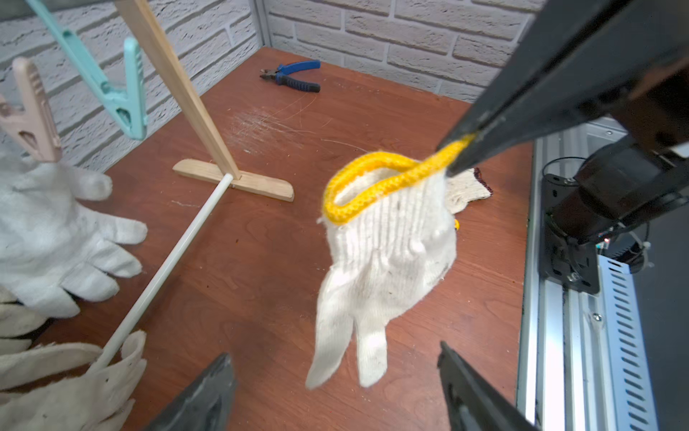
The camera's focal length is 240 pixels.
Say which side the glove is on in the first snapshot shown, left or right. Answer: left
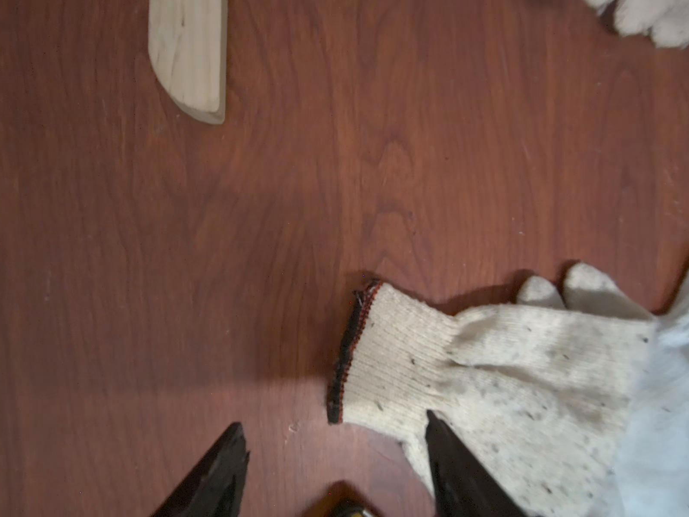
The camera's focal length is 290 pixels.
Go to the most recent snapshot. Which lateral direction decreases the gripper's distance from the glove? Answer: right
